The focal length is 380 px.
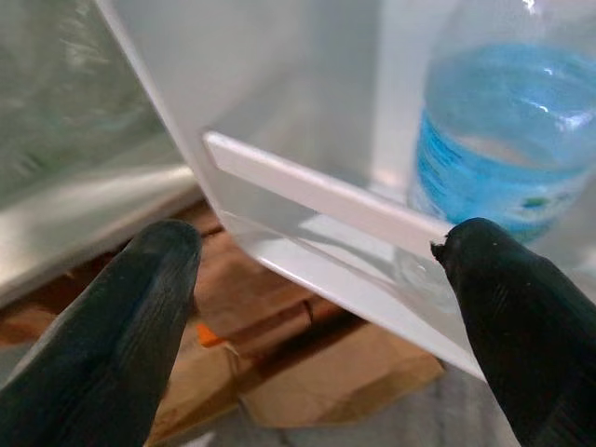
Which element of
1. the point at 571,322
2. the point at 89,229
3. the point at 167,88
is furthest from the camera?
the point at 89,229

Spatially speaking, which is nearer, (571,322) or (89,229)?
(571,322)

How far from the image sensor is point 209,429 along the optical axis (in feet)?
1.566

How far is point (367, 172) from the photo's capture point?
0.871 ft

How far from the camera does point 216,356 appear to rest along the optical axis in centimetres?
51.0

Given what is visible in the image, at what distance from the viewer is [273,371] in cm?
43.8

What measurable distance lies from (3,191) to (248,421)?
1.256 ft

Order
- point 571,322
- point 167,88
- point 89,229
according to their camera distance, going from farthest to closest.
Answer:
1. point 89,229
2. point 167,88
3. point 571,322

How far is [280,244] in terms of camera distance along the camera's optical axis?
0.239 metres

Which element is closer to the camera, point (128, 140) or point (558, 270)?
point (558, 270)

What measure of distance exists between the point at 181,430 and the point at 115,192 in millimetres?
305

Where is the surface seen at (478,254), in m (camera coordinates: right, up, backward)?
(0.041, -0.008, -0.084)

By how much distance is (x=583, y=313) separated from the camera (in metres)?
0.061

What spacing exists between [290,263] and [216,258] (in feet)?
0.526

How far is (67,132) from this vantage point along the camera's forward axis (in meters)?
0.368

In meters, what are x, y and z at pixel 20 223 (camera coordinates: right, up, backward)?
(-0.269, -0.003, -0.361)

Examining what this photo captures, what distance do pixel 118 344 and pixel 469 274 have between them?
74 mm

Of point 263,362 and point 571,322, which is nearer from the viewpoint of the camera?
point 571,322

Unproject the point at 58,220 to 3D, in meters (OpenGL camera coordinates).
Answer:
(-0.229, 0.001, -0.358)

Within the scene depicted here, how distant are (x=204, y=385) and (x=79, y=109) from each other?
359mm

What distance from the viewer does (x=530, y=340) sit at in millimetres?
67

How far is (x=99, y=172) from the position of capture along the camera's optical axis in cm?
38.2

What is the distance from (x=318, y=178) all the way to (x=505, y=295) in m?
0.086
